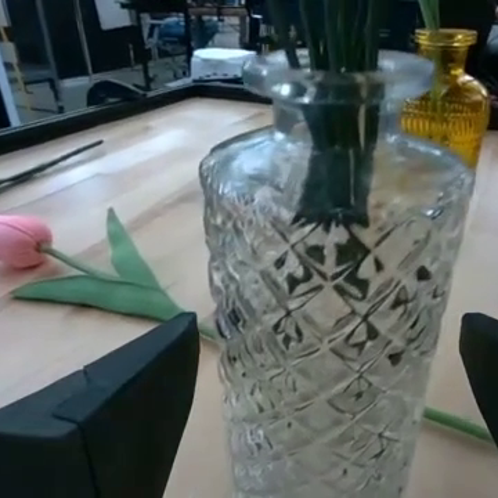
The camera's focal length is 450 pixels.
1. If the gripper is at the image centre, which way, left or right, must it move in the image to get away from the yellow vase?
left
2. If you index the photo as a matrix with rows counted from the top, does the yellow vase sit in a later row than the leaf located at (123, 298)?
no
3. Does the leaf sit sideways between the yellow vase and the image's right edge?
no
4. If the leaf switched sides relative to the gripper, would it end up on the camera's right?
yes
